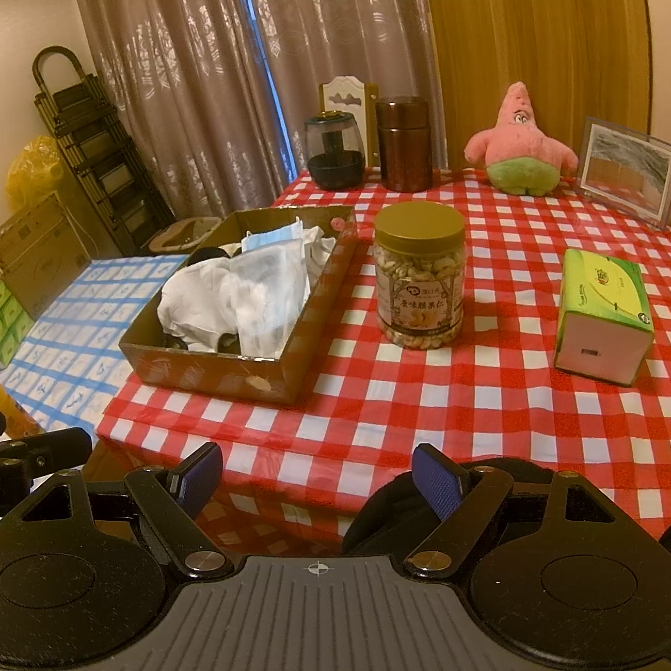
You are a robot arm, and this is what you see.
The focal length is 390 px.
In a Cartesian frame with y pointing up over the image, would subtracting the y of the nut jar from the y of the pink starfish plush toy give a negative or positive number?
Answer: positive
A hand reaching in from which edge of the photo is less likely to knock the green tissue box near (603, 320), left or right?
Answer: left
